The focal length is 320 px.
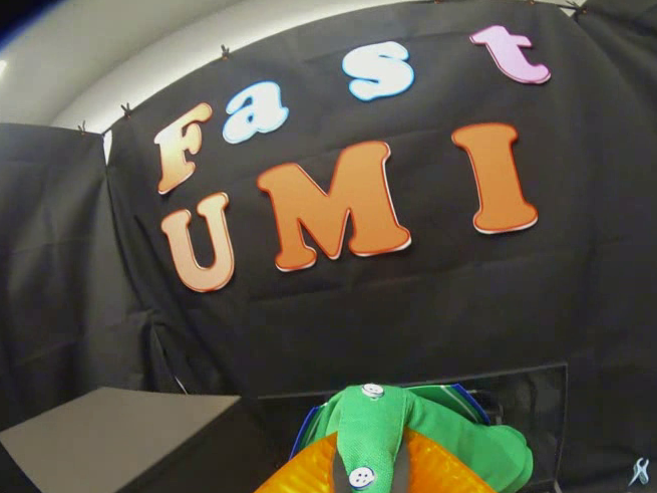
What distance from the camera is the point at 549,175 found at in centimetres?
67.5

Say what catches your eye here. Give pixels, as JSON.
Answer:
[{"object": "green garment", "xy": [372, 436]}, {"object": "washing machine", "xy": [523, 406]}]

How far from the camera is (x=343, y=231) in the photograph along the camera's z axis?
0.862m

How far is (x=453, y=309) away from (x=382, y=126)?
59.6 centimetres

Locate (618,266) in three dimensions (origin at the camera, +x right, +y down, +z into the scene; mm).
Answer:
(760, 25, 598)

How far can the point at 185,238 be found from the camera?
3.410ft

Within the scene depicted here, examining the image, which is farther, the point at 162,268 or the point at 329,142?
the point at 162,268

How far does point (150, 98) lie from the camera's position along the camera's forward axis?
1.130 meters

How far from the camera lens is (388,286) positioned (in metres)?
0.829

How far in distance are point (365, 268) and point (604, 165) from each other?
2.513ft

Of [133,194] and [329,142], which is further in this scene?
[133,194]

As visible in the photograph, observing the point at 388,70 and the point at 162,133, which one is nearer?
the point at 388,70

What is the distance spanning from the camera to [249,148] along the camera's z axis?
3.136 feet

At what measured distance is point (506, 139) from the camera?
2.336 ft

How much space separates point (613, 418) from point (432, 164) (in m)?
1.074

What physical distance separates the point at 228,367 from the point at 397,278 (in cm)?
72.8

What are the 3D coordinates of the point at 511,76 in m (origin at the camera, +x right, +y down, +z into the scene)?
(0.492, -0.599, 0.700)

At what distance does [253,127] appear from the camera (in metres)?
0.955
